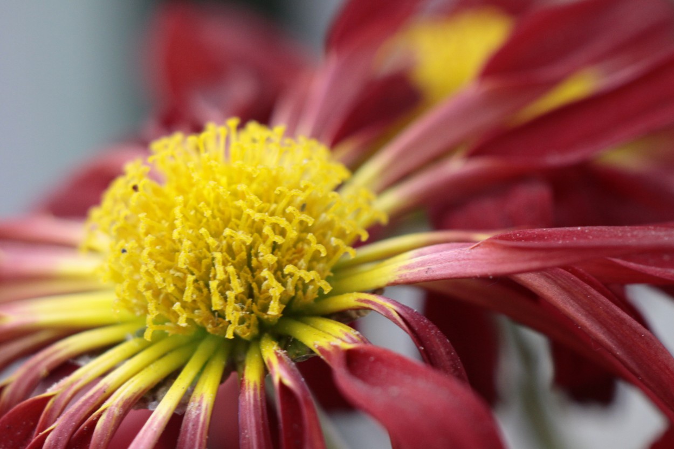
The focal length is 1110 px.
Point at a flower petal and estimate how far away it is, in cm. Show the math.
Position in the image: (404, 322)
Edge pixels: (328, 297), (465, 373)
Size in the image = √((465 − 328)² + (373 − 297)²) = 157 px
Real size ≈ 1.1 cm
Depth = focal length × real size / size in the image = 1110 × 1.1 / 157 = 7.8 cm
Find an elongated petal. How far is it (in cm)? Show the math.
Position in the image: (414, 400)
Edge pixels: (325, 355), (501, 446)
Size in the image = √((501 − 325)² + (446 − 355)²) = 198 px
Real size ≈ 1.2 cm
Depth = focal length × real size / size in the image = 1110 × 1.2 / 198 = 6.7 cm
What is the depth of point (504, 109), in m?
0.098
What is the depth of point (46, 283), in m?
0.099
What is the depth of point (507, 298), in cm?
8.3
